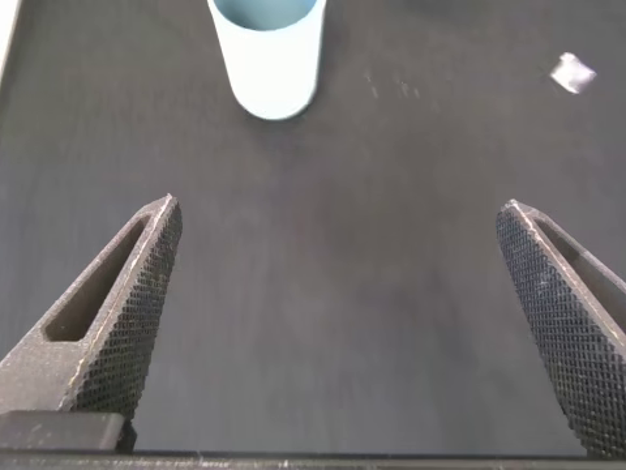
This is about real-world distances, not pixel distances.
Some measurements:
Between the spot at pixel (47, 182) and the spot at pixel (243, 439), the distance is 9.2 inches.
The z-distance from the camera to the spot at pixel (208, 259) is 11.5 inches.
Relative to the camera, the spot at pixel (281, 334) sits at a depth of 11.0 inches.
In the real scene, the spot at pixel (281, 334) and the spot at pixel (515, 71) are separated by 11.3 inches, point to point.
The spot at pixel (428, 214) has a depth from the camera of 12.2 inches.
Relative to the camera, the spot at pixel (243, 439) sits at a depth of 10.2 inches.
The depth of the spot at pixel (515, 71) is 13.9 inches.
